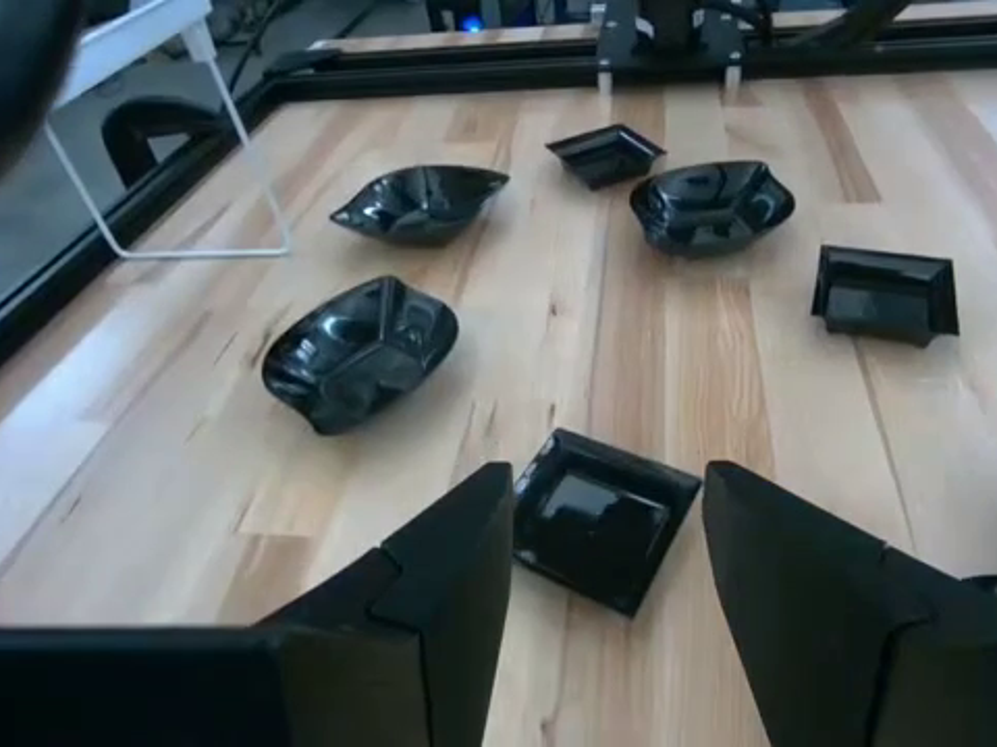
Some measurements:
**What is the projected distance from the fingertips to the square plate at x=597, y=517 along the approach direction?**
Roughly 11.9cm

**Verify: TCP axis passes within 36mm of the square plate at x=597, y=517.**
No

